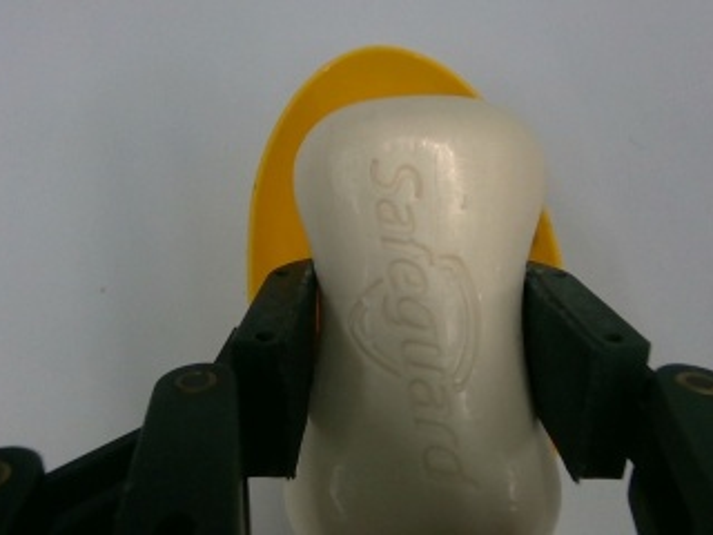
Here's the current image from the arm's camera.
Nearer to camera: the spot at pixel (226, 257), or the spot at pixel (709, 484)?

The spot at pixel (709, 484)

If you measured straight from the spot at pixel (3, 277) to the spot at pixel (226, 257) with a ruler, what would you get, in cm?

7.6 cm

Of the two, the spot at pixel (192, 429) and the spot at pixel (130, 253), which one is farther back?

The spot at pixel (130, 253)

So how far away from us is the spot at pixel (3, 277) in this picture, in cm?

16.8 cm

